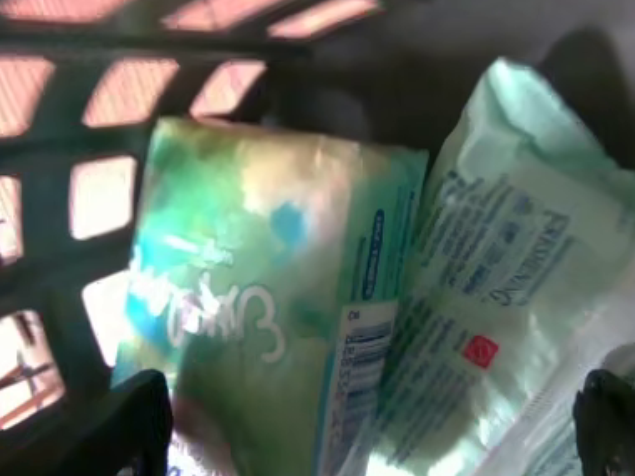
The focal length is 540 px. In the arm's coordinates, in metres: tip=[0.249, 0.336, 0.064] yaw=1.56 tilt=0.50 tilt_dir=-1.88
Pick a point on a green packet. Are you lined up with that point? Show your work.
Green packet: at (256, 309)
Going straight down, the gripper lands at: (363, 401)
Error right in the picture ≈ -0.014 m
Error up in the picture ≈ 0.020 m
Picture right, in the arm's axes = (cos(yaw), sin(yaw)) = (cos(1.56), sin(1.56)) = (0.011, 1.000)
Picture up, in the arm's axes = (-sin(yaw), cos(yaw)) = (-1.000, 0.011)
Move = error right × picture right + error up × picture up = -0.014 × (0.011, 1.000) + 0.020 × (-1.000, 0.011) = (-0.020, -0.014) m
Goal = tip + move = (0.249, 0.336) + (-0.020, -0.014) = (0.229, 0.322) m
Length of the move = √((-0.020)² + (-0.014)²) = 0.024 m
Lined up (within 0.02 m)? 0.024 ≥ 0.02, so no
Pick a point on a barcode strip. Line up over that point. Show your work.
Barcode strip: at (361, 368)
Going straight down, the gripper lands at: (363, 401)
Error right in the picture ≈ 0.001 m
Error up in the picture ≈ 0.010 m
Picture right, in the arm's axes = (cos(yaw), sin(yaw)) = (cos(1.56), sin(1.56)) = (0.011, 1.000)
Picture up, in the arm's axes = (-sin(yaw), cos(yaw)) = (-1.000, 0.011)
Move = error right × picture right + error up × picture up = 0.001 × (0.011, 1.000) + 0.010 × (-1.000, 0.011) = (-0.010, 0.001) m
Goal = tip + move = (0.249, 0.336) + (-0.010, 0.001) = (0.239, 0.337) m
Length of the move = √((-0.010)² + 0.001²) = 0.010 m
Lined up already (within 0.02 m)? 0.010 < 0.02, so yes
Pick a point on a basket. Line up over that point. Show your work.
Basket: at (15, 127)
Going straight down, the gripper lands at: (363, 401)
Error right in the picture ≈ -0.053 m
Error up in the picture ≈ 0.047 m
Picture right, in the arm's axes = (cos(yaw), sin(yaw)) = (cos(1.56), sin(1.56)) = (0.011, 1.000)
Picture up, in the arm's axes = (-sin(yaw), cos(yaw)) = (-1.000, 0.011)
Move = error right × picture right + error up × picture up = -0.053 × (0.011, 1.000) + 0.047 × (-1.000, 0.011) = (-0.048, -0.052) m
Goal = tip + move = (0.249, 0.336) + (-0.048, -0.052) = (0.201, 0.284) m
Length of the move = √((-0.048)² + (-0.052)²) = 0.071 m
Lined up already (within 0.02 m)? 0.071 ≥ 0.02, so no
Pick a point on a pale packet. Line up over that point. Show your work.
Pale packet: at (532, 276)
Going straight down, the gripper lands at: (363, 401)
Error right in the picture ≈ 0.024 m
Error up in the picture ≈ 0.024 m
Picture right, in the arm's axes = (cos(yaw), sin(yaw)) = (cos(1.56), sin(1.56)) = (0.011, 1.000)
Picture up, in the arm's axes = (-sin(yaw), cos(yaw)) = (-1.000, 0.011)
Move = error right × picture right + error up × picture up = 0.024 × (0.011, 1.000) + 0.024 × (-1.000, 0.011) = (-0.024, 0.024) m
Goal = tip + move = (0.249, 0.336) + (-0.024, 0.024) = (0.225, 0.360) m
Length of the move = √((-0.024)² + 0.024²) = 0.034 m
Lined up already (within 0.02 m)? 0.034 ≥ 0.02, so no
